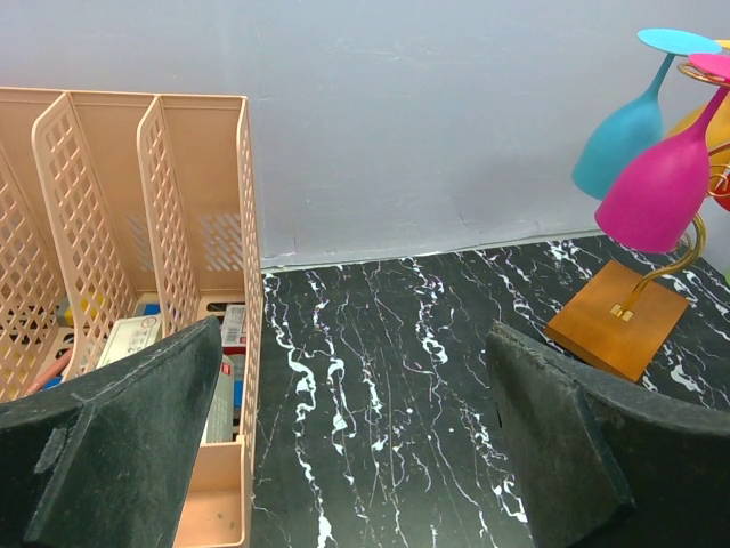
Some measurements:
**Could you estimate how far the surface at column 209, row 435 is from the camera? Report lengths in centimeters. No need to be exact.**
40 centimeters

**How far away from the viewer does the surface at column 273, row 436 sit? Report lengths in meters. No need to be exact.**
0.46 meters

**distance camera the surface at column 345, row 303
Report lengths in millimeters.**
616 millimeters

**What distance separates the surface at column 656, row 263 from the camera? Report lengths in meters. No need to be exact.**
0.74 meters

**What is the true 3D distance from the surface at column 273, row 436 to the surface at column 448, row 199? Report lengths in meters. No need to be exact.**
0.43 meters

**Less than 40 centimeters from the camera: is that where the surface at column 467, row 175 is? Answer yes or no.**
no

